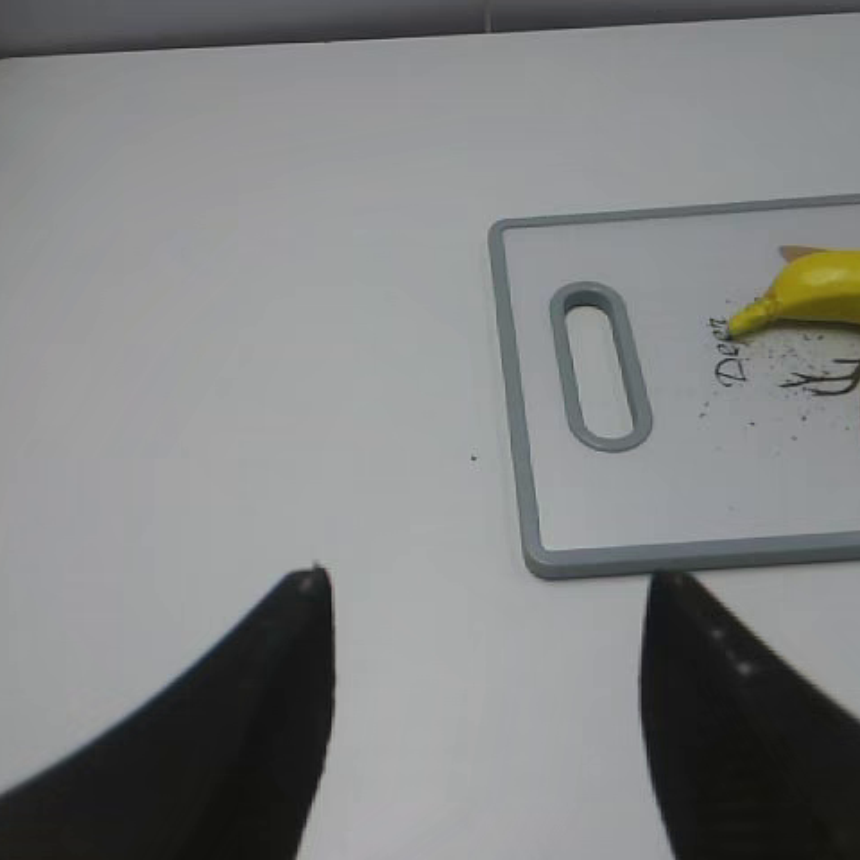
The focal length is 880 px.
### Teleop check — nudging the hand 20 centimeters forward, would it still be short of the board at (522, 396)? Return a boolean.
true

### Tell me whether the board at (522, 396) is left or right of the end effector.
right

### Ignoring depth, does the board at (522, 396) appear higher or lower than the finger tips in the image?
higher

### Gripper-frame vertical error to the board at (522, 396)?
down: 7.4 centimeters

